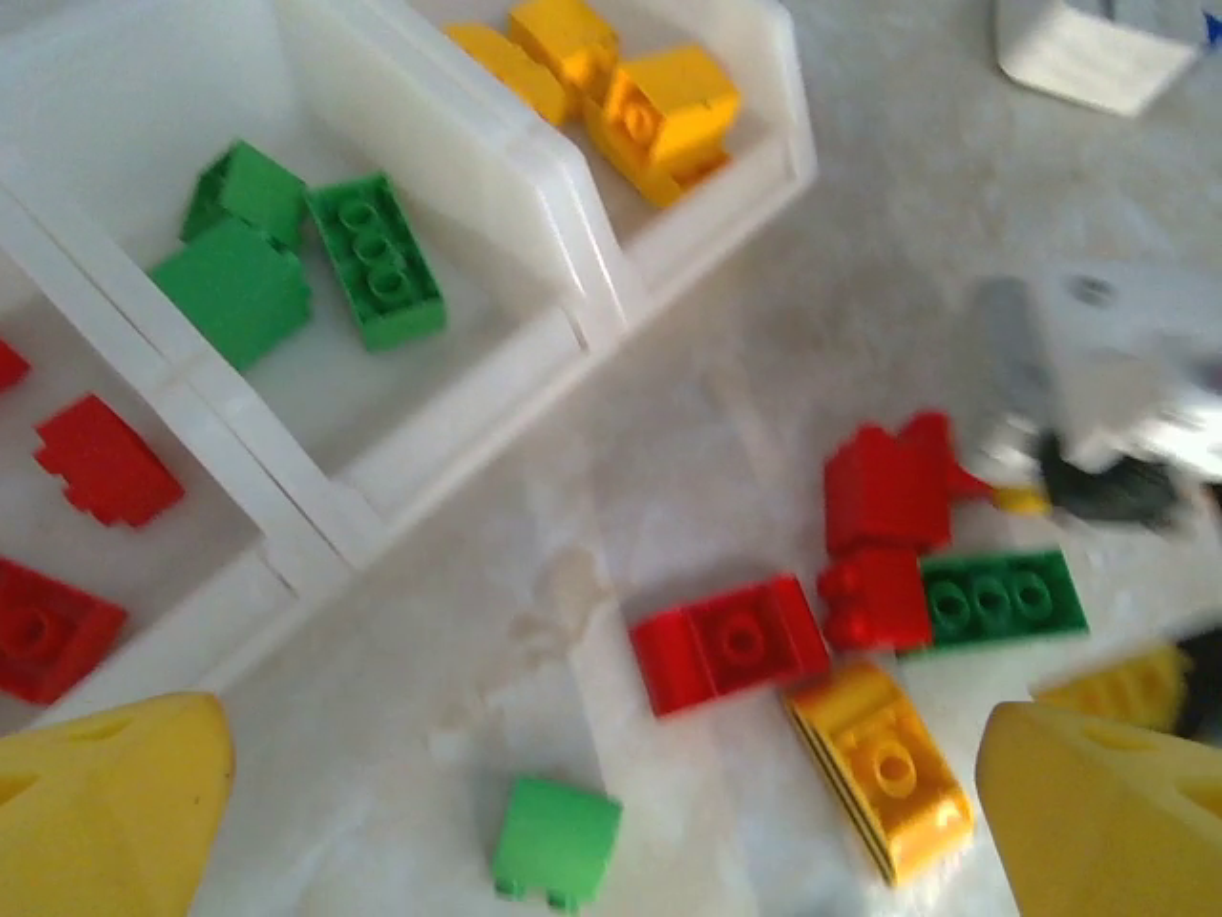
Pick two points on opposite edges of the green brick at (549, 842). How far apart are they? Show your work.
Actual size ≈ 3.1 cm
Opposite edges: (500, 830), (609, 858)
Size in the image = √((609 - 500)² + (858 - 830)²) = 113 px
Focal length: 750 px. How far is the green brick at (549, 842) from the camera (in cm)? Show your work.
Distance = focal length · actual size / size in the image = 750 · 3.1 / 113 = 20.6 cm
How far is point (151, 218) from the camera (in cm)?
28.5
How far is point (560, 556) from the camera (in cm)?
26.7
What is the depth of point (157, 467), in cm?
23.3
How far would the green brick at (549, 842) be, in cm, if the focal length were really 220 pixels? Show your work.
Distance = focal length · actual size / size in the image = 220 · 3.1 / 113 = 6.0 cm
